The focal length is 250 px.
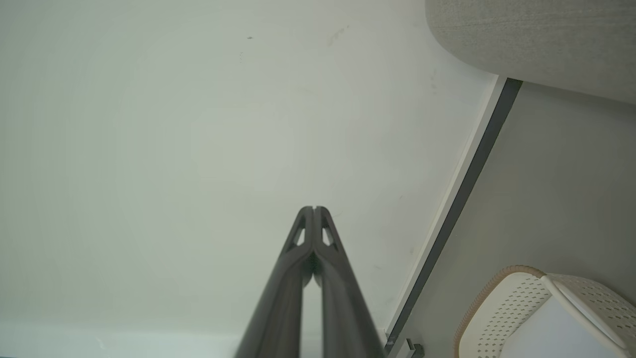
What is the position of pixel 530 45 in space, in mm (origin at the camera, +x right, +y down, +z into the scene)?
(186, -133, 201)

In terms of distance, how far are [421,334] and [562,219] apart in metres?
0.638

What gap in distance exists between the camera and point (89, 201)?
1.993 ft

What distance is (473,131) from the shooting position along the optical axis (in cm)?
58.0

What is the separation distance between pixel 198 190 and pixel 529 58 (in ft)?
2.142

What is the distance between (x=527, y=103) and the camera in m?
0.510

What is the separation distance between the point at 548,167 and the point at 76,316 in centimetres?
149.1

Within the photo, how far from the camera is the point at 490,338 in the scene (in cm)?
48.4

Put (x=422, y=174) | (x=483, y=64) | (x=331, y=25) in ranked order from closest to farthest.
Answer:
(x=483, y=64) < (x=331, y=25) < (x=422, y=174)

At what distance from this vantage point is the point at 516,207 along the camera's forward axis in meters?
0.534

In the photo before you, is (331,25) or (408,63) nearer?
(331,25)

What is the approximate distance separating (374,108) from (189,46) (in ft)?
1.278

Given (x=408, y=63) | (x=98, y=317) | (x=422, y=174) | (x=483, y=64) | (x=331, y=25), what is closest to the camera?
(x=483, y=64)

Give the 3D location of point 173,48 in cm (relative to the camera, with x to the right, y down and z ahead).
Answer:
(-27.5, -28.4, 45.2)

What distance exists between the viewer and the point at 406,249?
0.779 meters

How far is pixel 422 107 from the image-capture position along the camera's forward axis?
54.4cm

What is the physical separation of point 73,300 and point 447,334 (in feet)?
4.117

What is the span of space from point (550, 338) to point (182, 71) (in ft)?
2.729

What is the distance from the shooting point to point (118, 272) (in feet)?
2.446

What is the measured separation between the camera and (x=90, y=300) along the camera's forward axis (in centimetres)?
80.5

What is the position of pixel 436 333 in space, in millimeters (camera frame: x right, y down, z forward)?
(393, 447, 787)

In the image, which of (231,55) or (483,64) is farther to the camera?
(231,55)
